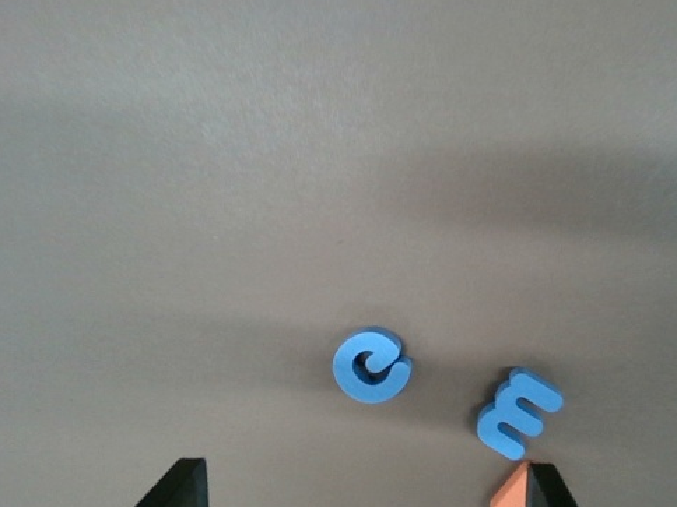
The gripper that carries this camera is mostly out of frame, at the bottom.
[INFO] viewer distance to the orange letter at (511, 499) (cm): 24.0
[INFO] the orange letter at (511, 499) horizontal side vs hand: right
